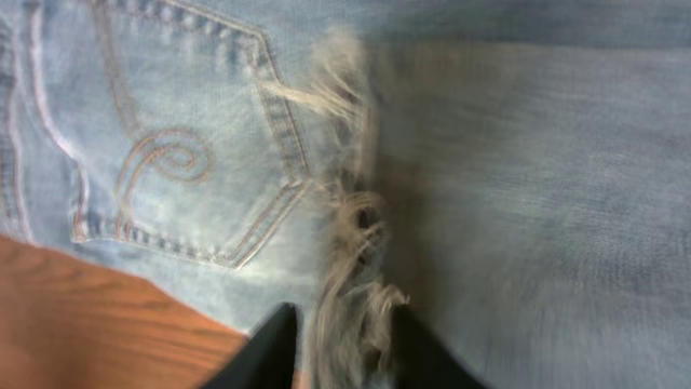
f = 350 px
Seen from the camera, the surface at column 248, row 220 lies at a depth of 159 millimetres.
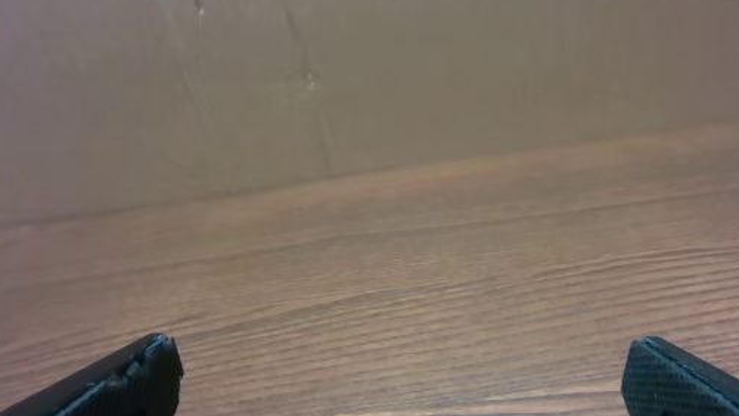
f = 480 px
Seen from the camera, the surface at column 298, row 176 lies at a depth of 653 millimetres.
